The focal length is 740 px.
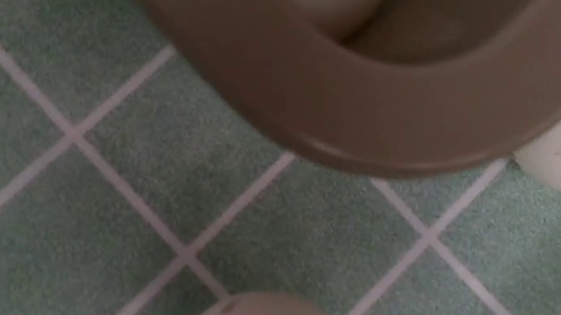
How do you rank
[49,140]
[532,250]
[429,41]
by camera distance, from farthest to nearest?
[532,250] → [49,140] → [429,41]

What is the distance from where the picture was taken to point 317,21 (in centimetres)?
16.6

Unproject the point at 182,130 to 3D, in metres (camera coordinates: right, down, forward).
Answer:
(-0.025, -0.007, 0.186)

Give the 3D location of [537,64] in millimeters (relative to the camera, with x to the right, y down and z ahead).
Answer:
(36, -13, 108)

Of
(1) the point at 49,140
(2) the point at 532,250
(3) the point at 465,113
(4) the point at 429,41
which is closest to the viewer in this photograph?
(3) the point at 465,113

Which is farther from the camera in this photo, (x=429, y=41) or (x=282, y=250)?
(x=282, y=250)

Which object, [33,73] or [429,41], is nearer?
[429,41]

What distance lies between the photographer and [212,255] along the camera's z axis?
0.181 m

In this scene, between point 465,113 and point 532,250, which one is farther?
point 532,250

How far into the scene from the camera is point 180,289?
17.8cm

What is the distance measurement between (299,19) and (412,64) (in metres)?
0.018

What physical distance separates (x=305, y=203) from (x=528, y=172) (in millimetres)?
55

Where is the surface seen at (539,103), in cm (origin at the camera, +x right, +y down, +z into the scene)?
(3.6, -0.8, 10.7)

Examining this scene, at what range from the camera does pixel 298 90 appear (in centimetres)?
10.0

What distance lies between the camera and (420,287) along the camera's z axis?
0.628 feet

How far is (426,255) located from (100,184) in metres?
0.086

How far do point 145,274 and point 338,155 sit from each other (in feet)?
0.301

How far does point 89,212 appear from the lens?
0.580ft

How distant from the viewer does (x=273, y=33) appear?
10.0 cm

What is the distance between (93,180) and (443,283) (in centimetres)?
9.3

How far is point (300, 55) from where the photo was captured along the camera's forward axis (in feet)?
0.329

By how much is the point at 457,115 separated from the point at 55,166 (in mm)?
109

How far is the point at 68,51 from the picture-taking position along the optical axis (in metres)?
0.184
